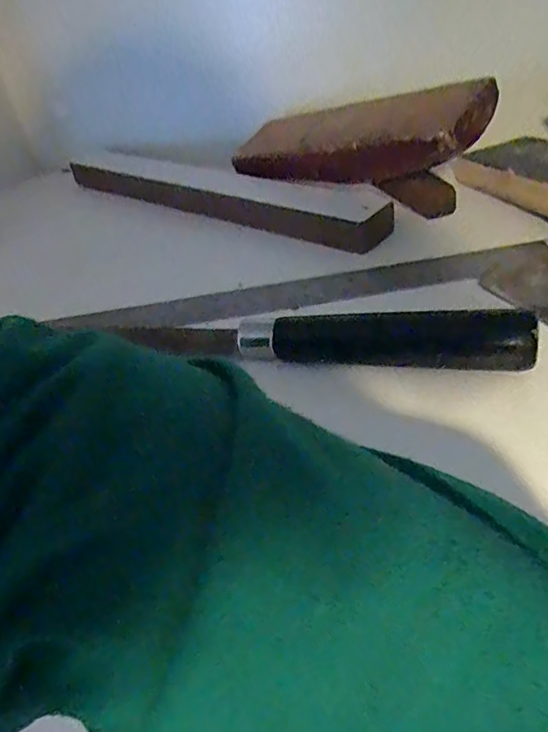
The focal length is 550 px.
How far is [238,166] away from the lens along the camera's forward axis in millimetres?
412

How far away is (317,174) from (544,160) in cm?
14.1

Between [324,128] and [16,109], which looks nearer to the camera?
[324,128]

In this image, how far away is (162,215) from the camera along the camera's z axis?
0.452 meters

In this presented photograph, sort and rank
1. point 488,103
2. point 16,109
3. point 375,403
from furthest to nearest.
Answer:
point 16,109 > point 488,103 > point 375,403

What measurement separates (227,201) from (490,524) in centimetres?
30.9

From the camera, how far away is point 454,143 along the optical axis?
29.0 centimetres

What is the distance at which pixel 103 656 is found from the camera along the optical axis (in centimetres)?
16.7

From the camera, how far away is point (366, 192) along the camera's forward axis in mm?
338

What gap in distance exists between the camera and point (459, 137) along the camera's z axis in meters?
0.288

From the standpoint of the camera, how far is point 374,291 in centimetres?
29.9

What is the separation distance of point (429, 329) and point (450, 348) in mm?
12

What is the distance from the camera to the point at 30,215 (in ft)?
2.027

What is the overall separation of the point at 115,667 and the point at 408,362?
0.523 feet

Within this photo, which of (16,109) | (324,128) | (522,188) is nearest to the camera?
(522,188)

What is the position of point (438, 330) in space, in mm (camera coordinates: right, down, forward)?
(70, -15, 234)

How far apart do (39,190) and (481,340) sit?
0.504 metres

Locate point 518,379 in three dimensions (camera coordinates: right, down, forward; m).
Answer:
(0.100, 0.005, 0.224)

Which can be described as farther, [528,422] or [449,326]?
[449,326]

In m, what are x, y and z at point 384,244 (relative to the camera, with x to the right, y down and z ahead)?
(0.068, -0.075, 0.337)

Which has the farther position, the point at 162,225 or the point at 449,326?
the point at 162,225

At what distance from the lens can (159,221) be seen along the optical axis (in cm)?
46.3
